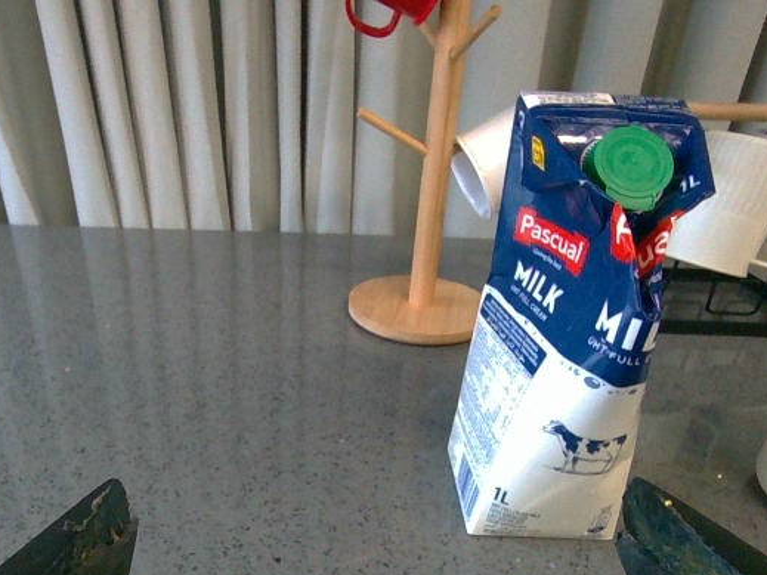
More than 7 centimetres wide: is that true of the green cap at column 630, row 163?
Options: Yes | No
No
